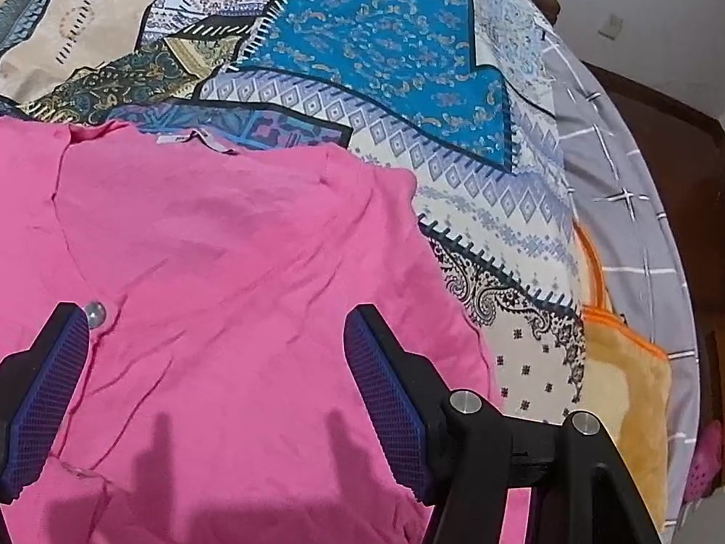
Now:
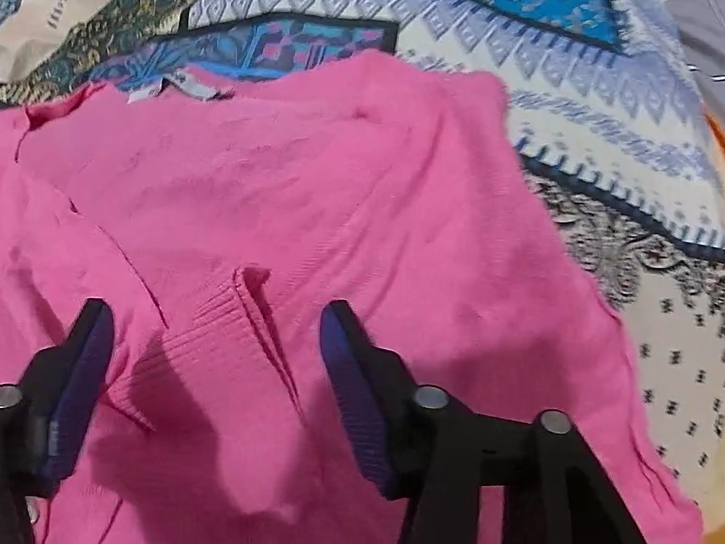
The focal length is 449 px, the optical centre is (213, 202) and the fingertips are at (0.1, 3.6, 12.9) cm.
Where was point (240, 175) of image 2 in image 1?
[244, 204]
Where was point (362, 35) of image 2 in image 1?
[326, 132]
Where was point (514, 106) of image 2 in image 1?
[420, 194]
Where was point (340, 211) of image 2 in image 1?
[304, 234]
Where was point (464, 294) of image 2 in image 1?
[375, 292]
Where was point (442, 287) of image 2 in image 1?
[362, 287]
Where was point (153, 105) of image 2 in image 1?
[182, 148]
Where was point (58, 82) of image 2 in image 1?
[79, 112]
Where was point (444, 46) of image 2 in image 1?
[380, 149]
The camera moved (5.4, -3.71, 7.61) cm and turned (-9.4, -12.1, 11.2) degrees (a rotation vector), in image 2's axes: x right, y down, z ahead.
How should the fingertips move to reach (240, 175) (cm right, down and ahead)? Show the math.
Same point in image 1: (244, 204)
Lens distortion: small
Corrected for the turn = (244, 204) rotated by (9.4, 12.1, -11.2) degrees = (335, 113)
Disparity in x = 335 - 240 = 95 px
Pixels from centre = 335 - 213 = 122 px
Depth = (focal length * move right - pixels from centre * move ahead) / disparity = (449 * 5.4 - 122 * 7.61) / 95 = (2424.6 - 928.42) / 95 = 1496.18 / 95 = 15.7 cm
Right of the camera = (x - centre x) * depth / focal length = (240 - 213) * 15.7 / 449 = 0.9 cm
Down from the camera = (y - centre y) * depth / focal length = (175 - 202) * 15.7 / 449 = -0.9 cm
From the fingertips = (right, down, depth) - fingertips = (0.9, -0.9, 15.7) - (0.1, 3.6, 12.9) = (0.8, -4.5, 2.8) cm
Would the fingertips close on that exact spot? no
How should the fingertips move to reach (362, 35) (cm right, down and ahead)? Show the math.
Same point in image 1: (326, 132)
Lens distortion: too large to triangulate
Estimated depth: about 19.3 cm
Right of the camera: about 7.0 cm
Down from the camera: about -7.9 cm
From the fingertips = (right, down, depth) - fingertips = (7.0, -7.9, 19.3) - (0.1, 3.6, 12.9) = (6.9, -11.5, 6.4) cm
Would the fingertips close on that exact spot? no
